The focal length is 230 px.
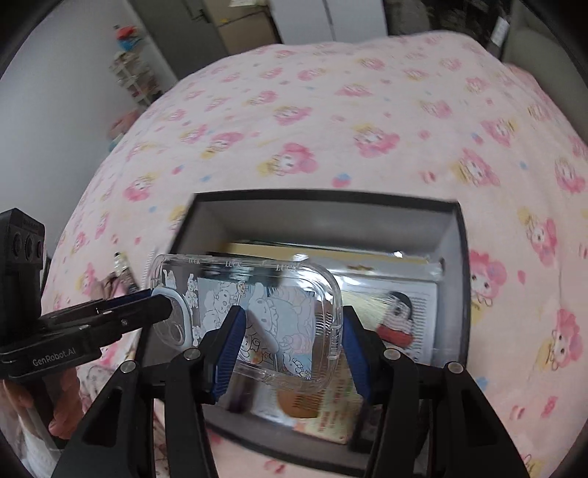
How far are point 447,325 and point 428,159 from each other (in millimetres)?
268

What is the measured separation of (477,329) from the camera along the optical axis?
181mm

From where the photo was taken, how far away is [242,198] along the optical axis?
0.25m

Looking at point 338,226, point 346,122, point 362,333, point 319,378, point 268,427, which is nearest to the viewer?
point 362,333

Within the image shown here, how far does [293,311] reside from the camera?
0.376ft

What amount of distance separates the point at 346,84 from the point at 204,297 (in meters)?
0.59

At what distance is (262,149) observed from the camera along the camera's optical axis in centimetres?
40.1

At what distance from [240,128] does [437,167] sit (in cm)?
41.8

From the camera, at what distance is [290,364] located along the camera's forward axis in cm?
11.4

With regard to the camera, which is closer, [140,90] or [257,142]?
[257,142]

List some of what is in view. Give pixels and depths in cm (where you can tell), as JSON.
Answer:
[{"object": "box", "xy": [322, 216], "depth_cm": 23.9}, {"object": "case", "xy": [250, 312]}]

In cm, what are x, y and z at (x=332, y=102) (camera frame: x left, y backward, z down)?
(-9.2, -42.6, -33.5)

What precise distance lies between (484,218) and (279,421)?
0.36 metres

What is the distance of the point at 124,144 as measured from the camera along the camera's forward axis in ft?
2.31

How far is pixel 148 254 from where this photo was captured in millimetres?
368

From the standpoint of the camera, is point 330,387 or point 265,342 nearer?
point 265,342

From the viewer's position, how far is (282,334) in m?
0.12

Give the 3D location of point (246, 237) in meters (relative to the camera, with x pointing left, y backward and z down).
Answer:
(0.063, -0.316, -0.020)
